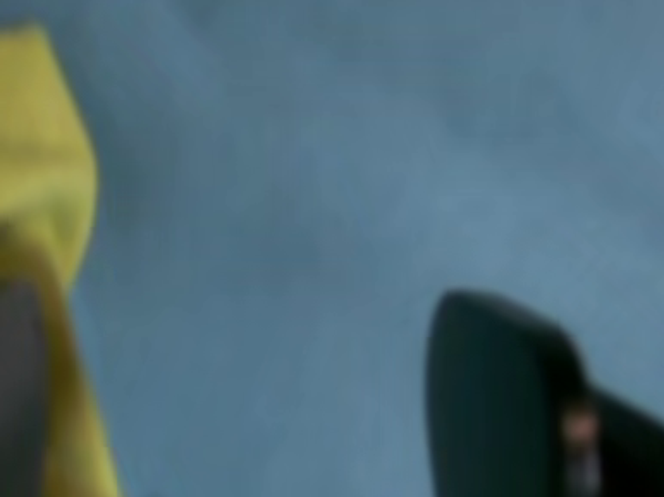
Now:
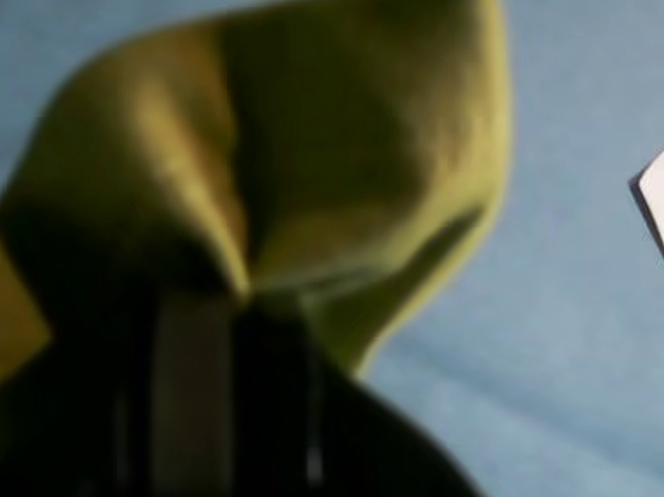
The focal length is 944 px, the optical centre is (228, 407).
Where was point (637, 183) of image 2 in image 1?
out of view
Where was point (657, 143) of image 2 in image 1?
out of view
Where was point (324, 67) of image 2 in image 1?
moved
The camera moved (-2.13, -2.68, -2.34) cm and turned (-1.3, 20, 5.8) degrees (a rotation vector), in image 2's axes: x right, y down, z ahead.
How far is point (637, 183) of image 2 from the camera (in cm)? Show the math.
In image 1: out of view, so can't triangulate
Depth by eye ≈ 26.7 cm
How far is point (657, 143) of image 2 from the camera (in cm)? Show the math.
In image 1: out of view, so can't triangulate
Depth by eye ≈ 27.2 cm
